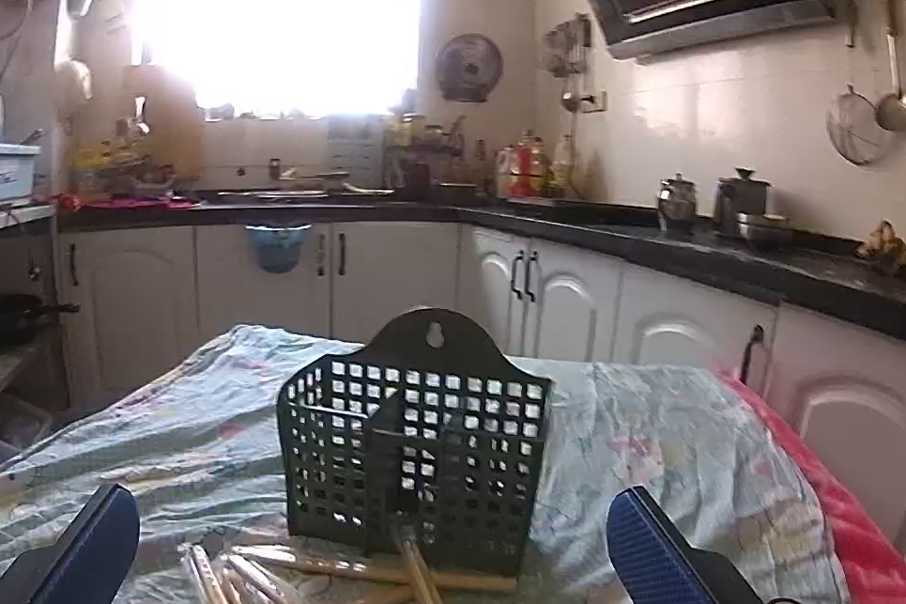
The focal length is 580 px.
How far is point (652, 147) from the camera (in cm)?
162.7
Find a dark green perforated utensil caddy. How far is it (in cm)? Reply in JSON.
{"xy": [465, 442], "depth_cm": 34.3}
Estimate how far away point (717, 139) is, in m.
1.344
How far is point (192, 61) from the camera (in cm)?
203.1
